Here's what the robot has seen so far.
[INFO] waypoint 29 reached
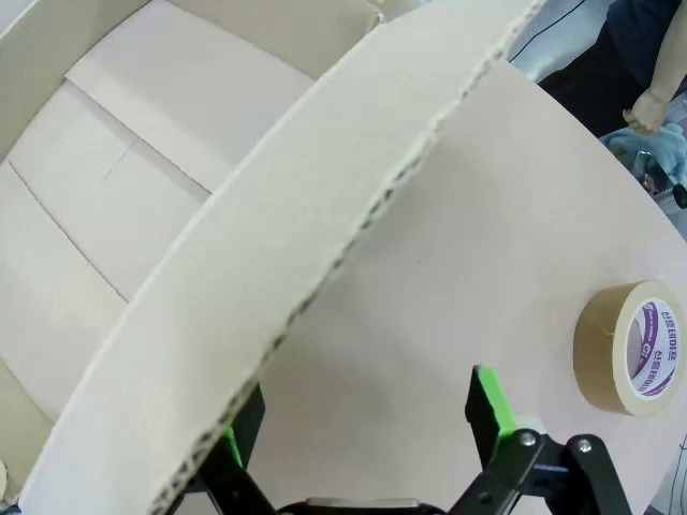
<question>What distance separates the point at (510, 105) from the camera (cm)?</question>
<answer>30.2 centimetres</answer>
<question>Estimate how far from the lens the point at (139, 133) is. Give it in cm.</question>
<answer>26.0 centimetres</answer>
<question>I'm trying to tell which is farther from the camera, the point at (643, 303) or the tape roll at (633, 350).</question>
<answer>the tape roll at (633, 350)</answer>
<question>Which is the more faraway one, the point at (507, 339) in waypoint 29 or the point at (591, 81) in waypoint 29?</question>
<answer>the point at (591, 81) in waypoint 29</answer>
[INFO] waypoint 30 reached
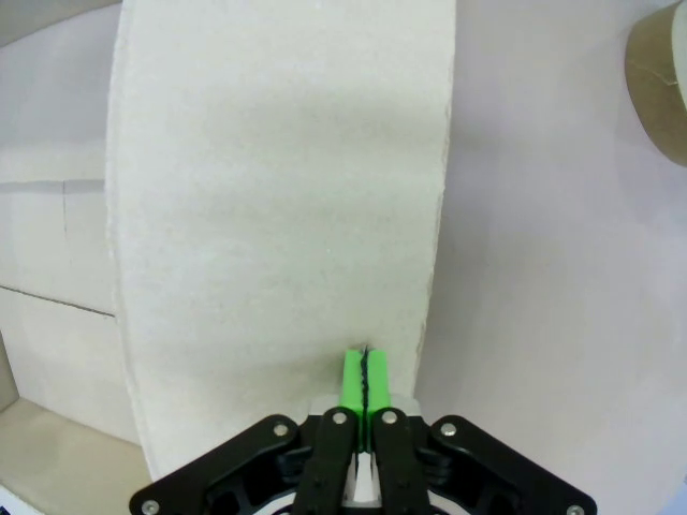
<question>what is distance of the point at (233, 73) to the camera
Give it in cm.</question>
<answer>11.0 centimetres</answer>
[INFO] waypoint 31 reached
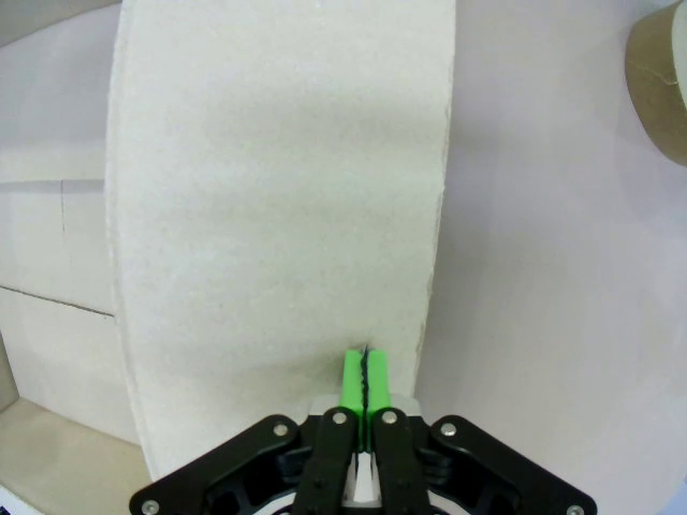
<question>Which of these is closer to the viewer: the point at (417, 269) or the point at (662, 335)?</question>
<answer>the point at (417, 269)</answer>
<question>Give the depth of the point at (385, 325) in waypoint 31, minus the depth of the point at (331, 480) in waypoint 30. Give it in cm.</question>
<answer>6.2 centimetres</answer>
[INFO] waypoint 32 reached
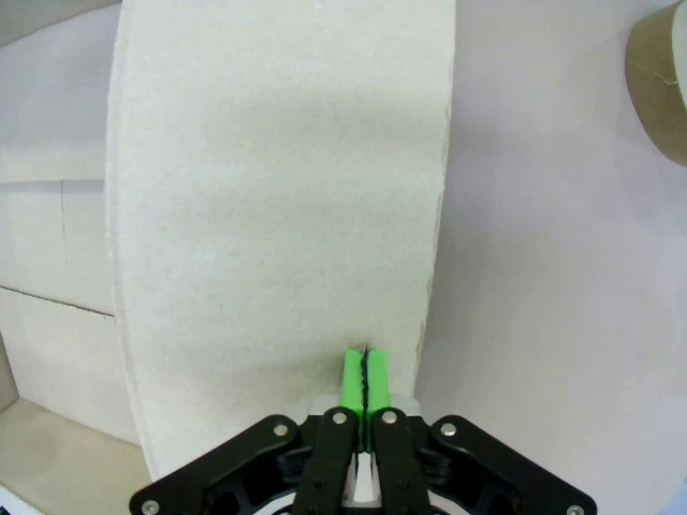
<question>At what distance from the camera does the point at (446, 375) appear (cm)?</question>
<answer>23.3 centimetres</answer>
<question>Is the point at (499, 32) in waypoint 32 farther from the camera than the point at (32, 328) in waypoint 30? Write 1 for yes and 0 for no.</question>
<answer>0</answer>
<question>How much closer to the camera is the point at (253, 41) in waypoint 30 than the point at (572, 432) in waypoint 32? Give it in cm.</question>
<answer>13.2 centimetres</answer>
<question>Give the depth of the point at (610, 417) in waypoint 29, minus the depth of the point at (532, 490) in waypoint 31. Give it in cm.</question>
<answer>19.3 centimetres</answer>
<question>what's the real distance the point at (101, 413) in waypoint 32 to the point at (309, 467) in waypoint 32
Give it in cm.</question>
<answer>28.3 centimetres</answer>
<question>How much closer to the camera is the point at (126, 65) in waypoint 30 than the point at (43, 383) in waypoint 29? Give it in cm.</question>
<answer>12.1 centimetres</answer>
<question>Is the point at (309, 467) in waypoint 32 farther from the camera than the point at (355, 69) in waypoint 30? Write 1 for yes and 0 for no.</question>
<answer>0</answer>
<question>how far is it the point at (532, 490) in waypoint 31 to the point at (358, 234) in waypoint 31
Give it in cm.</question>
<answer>9.7 centimetres</answer>
